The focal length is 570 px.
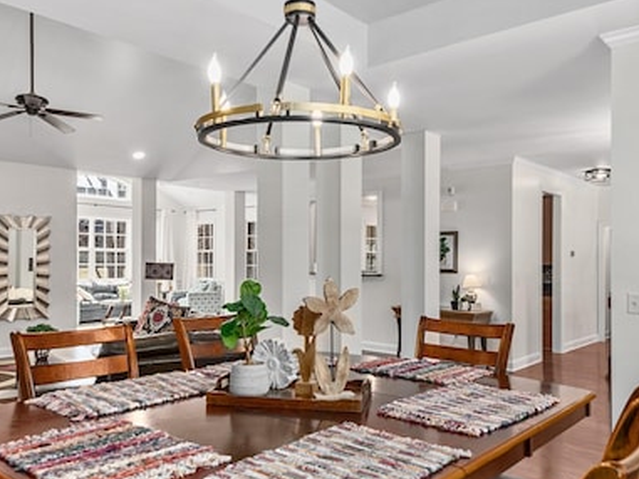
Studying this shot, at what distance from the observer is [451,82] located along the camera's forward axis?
12.8 ft

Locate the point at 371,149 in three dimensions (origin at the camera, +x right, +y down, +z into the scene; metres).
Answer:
(0.19, -0.33, 2.16)

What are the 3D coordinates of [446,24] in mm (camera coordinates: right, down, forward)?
(708, -1197, 3253)

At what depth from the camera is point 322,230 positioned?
4.52 m

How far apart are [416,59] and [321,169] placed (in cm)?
128

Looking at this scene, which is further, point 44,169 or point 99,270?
point 99,270

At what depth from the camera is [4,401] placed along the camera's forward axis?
4727 millimetres

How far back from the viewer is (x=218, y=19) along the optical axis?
282 centimetres

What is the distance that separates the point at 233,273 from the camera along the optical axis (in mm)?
10600

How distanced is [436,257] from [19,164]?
532cm

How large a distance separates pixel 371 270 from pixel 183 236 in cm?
599

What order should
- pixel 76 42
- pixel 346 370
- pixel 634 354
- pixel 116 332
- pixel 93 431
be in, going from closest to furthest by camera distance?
1. pixel 93 431
2. pixel 346 370
3. pixel 116 332
4. pixel 634 354
5. pixel 76 42

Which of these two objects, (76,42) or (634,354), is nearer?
(634,354)

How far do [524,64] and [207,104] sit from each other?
4.26 m

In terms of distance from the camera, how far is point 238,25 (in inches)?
114

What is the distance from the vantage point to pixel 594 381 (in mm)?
5808

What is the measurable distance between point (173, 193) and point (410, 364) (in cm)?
1087

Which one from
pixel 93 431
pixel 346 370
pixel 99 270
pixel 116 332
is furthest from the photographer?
pixel 99 270

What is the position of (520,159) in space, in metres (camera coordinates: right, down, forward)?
(2.30, -0.91, 6.66)

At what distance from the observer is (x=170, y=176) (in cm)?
871

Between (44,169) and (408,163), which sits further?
(44,169)

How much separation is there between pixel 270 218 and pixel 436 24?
5.16 ft

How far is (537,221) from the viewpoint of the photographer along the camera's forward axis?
7151 mm
